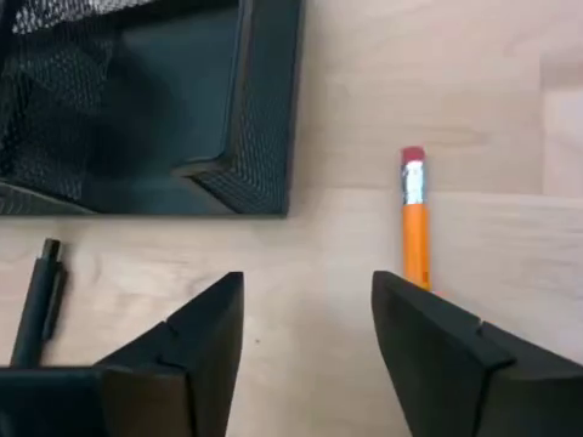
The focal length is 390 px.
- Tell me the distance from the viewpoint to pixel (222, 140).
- 4.0 inches
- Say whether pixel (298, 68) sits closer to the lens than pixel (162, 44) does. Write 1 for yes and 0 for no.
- 1
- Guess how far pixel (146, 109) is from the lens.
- 6.9 inches
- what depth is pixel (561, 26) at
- 5.2 inches
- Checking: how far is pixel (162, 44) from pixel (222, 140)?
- 4.5 inches
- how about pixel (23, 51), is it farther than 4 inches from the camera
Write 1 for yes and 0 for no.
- 1
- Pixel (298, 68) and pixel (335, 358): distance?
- 4.2 inches
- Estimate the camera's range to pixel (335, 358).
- 5.0 inches
